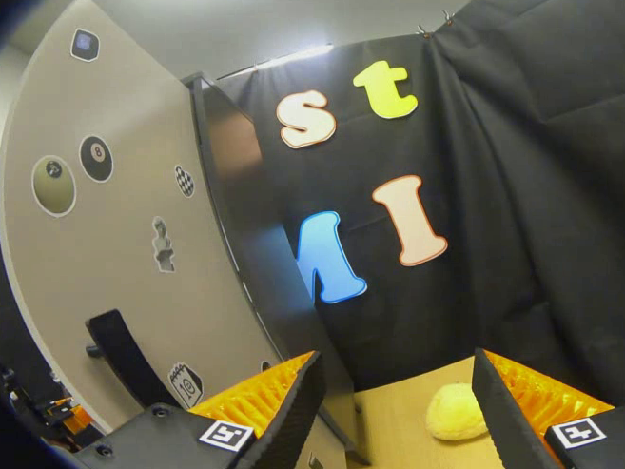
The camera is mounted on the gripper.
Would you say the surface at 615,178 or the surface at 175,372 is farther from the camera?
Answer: The surface at 615,178 lies farther out.
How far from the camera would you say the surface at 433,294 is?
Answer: Looks like 88.3 cm.
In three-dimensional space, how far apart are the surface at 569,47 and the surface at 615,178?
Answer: The distance is about 41.6 cm.
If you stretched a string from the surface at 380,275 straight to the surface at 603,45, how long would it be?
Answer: The distance is about 98.4 cm.
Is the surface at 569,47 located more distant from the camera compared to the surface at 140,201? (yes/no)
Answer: yes
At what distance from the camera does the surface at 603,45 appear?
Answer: 32.2 cm from the camera.
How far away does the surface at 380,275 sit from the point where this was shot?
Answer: About 90.4 cm.
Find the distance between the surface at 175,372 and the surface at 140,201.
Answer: Somewhere around 18.4 cm.
